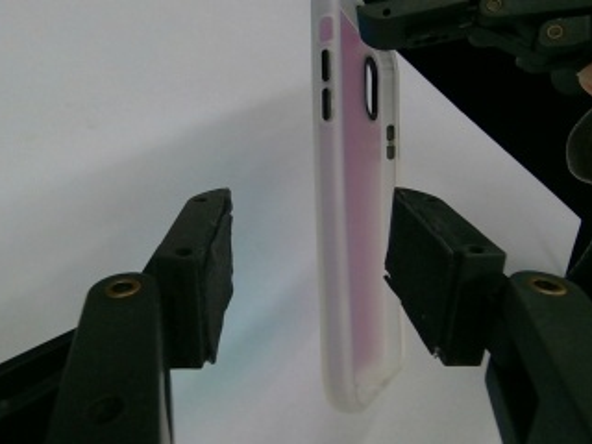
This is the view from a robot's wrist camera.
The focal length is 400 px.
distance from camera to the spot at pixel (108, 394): 49 mm
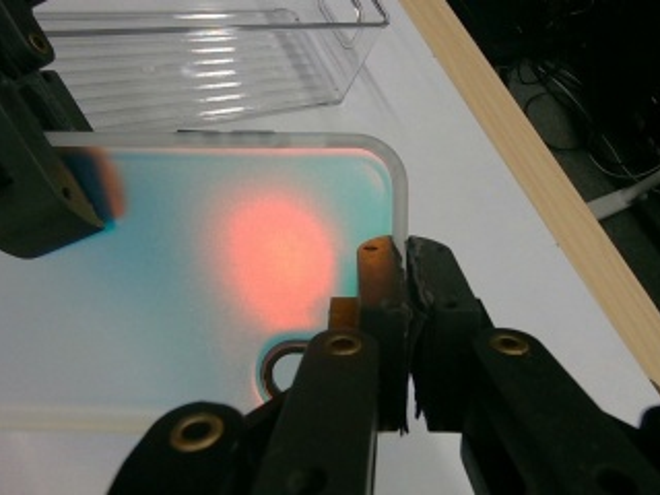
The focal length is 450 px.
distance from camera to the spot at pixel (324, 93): 327 mm
